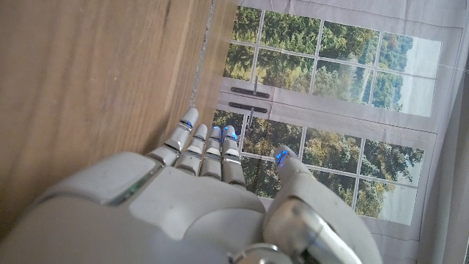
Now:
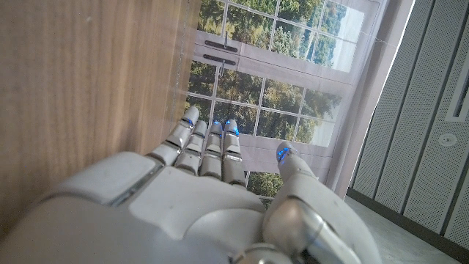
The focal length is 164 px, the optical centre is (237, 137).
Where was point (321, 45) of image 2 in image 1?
[381, 84]
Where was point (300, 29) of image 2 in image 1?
[350, 67]
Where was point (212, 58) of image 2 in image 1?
[238, 106]
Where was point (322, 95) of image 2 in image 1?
[390, 148]
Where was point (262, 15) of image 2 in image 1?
[300, 56]
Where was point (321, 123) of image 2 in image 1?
[394, 188]
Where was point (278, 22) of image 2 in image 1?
[319, 62]
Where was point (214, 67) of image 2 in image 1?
[241, 115]
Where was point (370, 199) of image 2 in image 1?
out of view
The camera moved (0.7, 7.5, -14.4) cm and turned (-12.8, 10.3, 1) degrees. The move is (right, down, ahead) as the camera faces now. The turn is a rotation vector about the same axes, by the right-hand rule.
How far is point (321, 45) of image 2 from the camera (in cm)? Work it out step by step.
Same point in image 1: (381, 84)
Lens distortion: small, but non-square pixels can throw off triangulation
Estimated depth: about 70.5 cm
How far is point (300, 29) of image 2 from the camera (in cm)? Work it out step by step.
Same point in image 1: (350, 67)
Lens distortion: small, but non-square pixels can throw off triangulation
Estimated depth: about 67.7 cm
